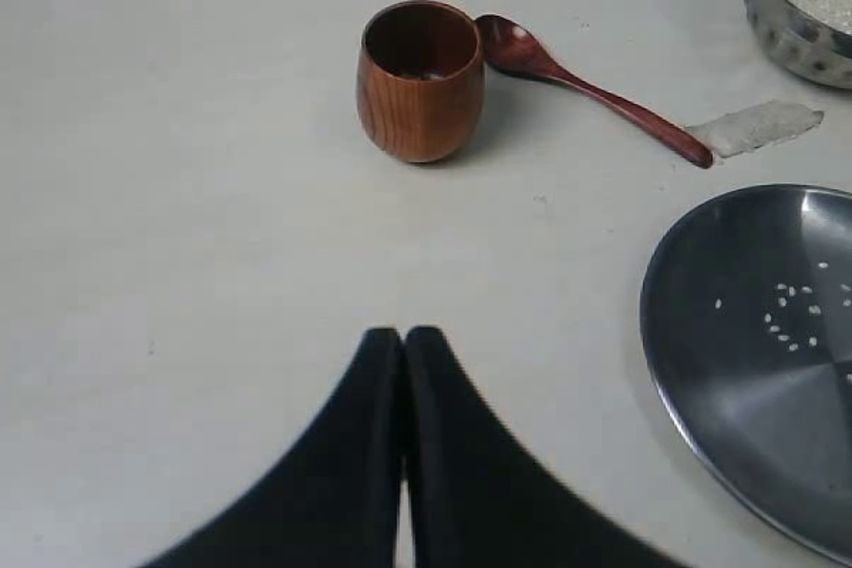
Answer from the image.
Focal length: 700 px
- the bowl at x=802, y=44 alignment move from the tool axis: Right by 26 cm, up by 0 cm.
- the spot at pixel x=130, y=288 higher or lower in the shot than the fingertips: Higher.
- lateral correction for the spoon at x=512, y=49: Right.
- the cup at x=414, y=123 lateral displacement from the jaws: Right by 1 cm.
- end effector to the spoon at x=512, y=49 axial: 38 cm.
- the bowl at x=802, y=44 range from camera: 45 cm.
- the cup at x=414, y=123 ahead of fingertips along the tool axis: 27 cm.
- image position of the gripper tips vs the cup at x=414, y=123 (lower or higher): Lower.
